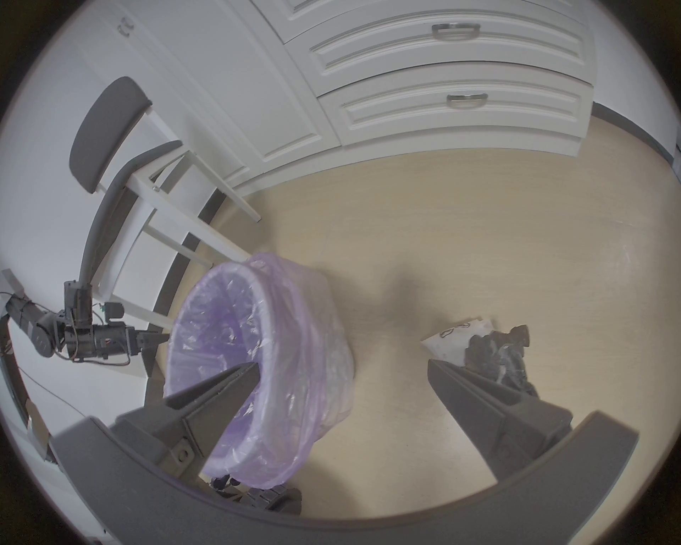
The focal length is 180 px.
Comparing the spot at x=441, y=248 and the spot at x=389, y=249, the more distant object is the spot at x=389, y=249.
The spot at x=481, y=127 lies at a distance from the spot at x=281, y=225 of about 70.8 cm.
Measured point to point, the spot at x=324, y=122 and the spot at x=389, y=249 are 45.8 cm apart.
